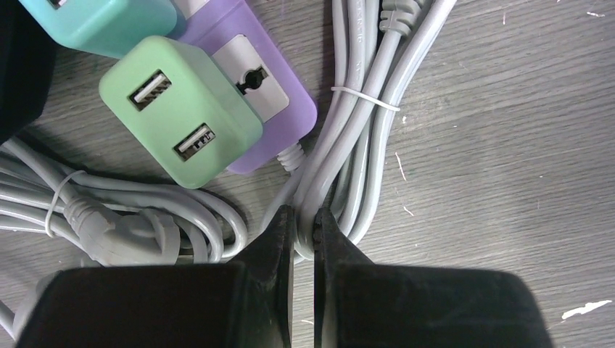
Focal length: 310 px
(1) How much distance separates the camera from the teal plug seen at x=101, y=25 in millimetres? Number only.
Solution: 80
(2) The green USB plug seen at x=181, y=116 — depth in millimetres? Number only.
Solution: 85
(3) Need the farther of the surface at x=538, y=206 and the surface at x=349, y=93 from the camera.
Solution: surface at x=538, y=206
(4) Estimate depth: the surface at x=113, y=99. In millimetres, please. Number only.
Solution: 84
